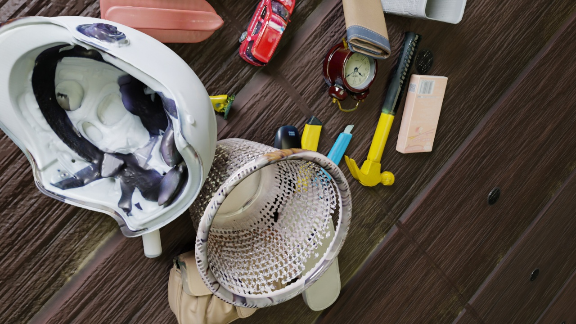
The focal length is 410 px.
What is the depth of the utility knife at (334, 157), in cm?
77.0
